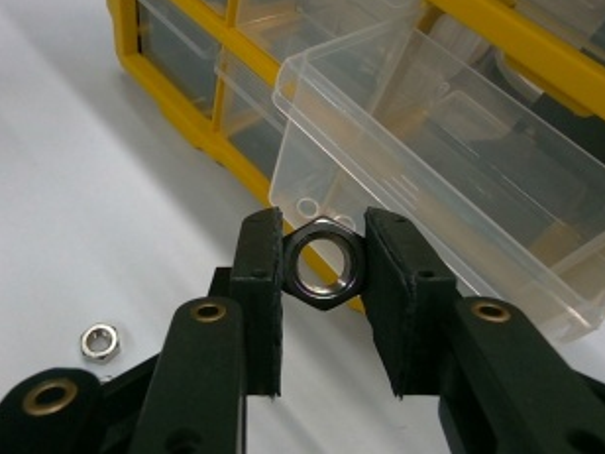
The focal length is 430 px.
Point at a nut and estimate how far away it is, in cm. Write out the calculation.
Location: (101, 339)
Edge pixels: (81, 343), (118, 343)
Span in the image = 118 - 81 = 37 px
Actual span ≈ 2.3 cm
Depth = focal length · actual span / span in the image = 430 · 2.3 / 37 = 26.7 cm
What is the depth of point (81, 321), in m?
0.27
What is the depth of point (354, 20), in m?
0.21
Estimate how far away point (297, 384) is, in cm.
27.5
